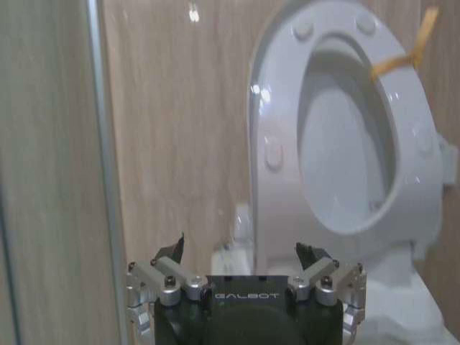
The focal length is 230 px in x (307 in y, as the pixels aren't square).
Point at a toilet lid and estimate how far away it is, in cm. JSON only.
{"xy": [346, 158], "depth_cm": 53.5}
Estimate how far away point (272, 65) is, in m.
0.463
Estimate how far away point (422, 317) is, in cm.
39.8
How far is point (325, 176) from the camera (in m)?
0.535
